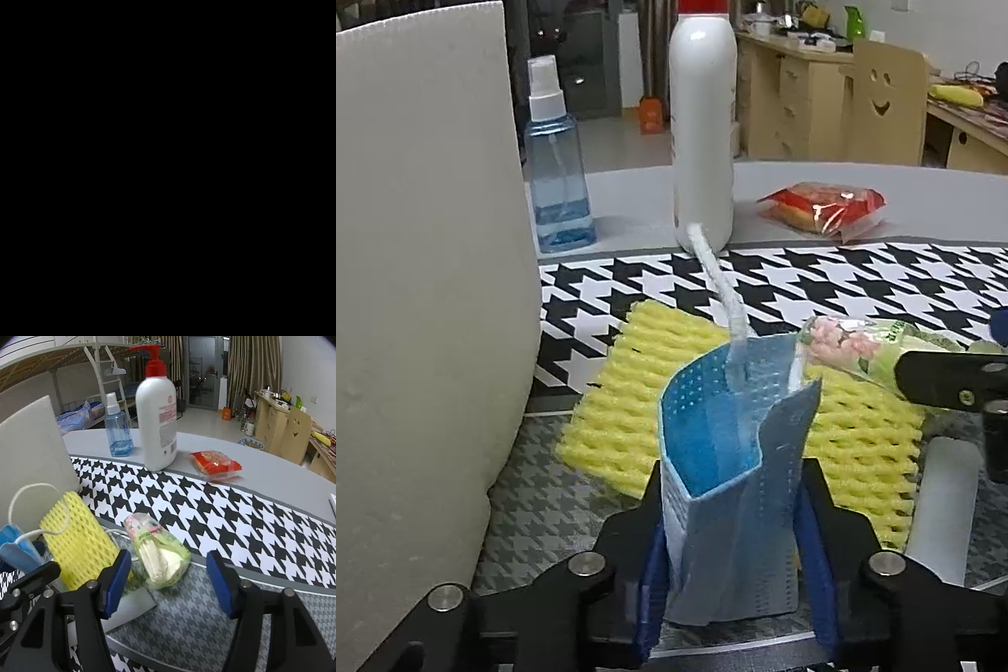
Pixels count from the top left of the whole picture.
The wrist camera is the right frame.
End to end, the red snack packet located at (824, 203) spans about nine centimetres.
The z-distance from the camera to the blue spray bottle located at (557, 176) is twenty-seven centimetres.
In this photo, of the white pump bottle located at (705, 121) and the folded blue face mask located at (731, 493), the one closer to the camera is the folded blue face mask.
Comparing how far the white foam strip located at (944, 509) and the red snack packet located at (824, 203) are from the camera, the farther is the red snack packet.
